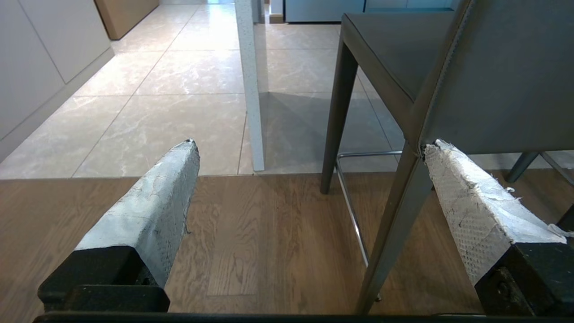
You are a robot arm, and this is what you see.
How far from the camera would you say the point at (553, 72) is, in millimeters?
271 mm.

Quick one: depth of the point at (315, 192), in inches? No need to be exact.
39 in.

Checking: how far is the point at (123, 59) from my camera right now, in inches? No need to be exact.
69 in.

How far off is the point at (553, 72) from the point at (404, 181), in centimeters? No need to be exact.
18 cm.

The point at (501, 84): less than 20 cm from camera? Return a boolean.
False

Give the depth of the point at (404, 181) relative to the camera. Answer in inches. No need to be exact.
15 in.

